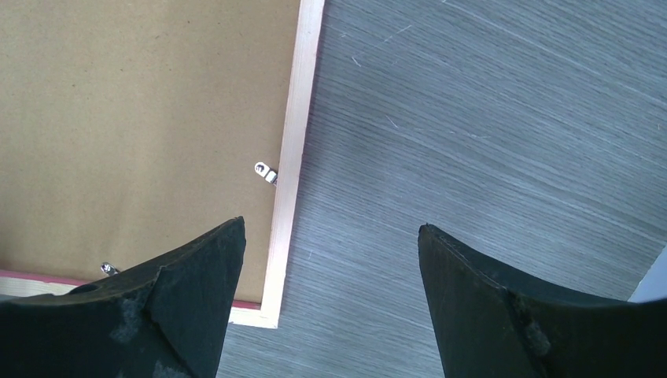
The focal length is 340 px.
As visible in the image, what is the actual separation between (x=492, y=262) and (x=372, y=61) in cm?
17.3

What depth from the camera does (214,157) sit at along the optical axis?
0.761 feet

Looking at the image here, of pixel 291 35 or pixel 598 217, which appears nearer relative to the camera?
pixel 291 35

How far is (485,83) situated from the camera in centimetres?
23.6

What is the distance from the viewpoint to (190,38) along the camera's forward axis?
0.219 meters

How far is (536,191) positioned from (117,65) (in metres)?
0.307

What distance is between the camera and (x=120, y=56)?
0.219 metres

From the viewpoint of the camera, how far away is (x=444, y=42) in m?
0.229

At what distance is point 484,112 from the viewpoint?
24.1 cm

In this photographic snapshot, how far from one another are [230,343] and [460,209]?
8.38 inches

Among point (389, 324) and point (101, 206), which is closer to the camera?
point (101, 206)

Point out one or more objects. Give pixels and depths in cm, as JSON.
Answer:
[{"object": "clip", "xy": [266, 172], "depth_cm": 23.5}]

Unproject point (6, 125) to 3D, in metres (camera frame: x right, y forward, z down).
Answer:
(-0.221, 0.227, -0.043)

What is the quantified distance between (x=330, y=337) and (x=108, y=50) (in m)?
0.262

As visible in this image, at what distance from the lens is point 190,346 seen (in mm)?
97

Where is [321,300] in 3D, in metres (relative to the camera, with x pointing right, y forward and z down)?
(-0.011, 0.270, 0.088)

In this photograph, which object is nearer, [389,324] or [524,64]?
[524,64]

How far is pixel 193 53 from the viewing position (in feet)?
0.723
